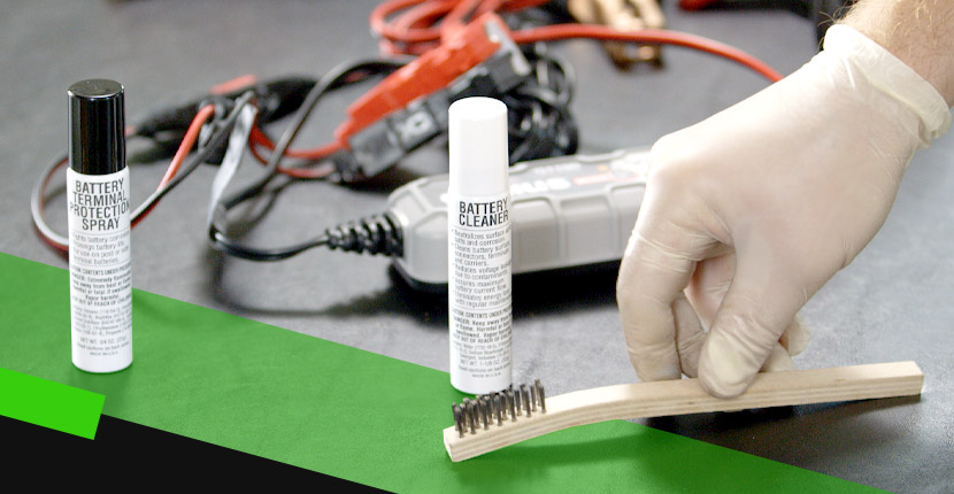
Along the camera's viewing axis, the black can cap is 23.8 inches out.
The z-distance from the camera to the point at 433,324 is 27.0 inches.
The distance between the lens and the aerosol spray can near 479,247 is 24.0 inches.
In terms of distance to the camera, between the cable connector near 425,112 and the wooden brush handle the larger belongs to the cable connector.
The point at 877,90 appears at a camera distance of 23.7 inches.
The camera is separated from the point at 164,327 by 27.0 inches.
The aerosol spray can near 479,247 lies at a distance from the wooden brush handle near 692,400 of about 3.9 inches.
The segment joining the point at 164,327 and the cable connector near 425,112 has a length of 6.8 inches.
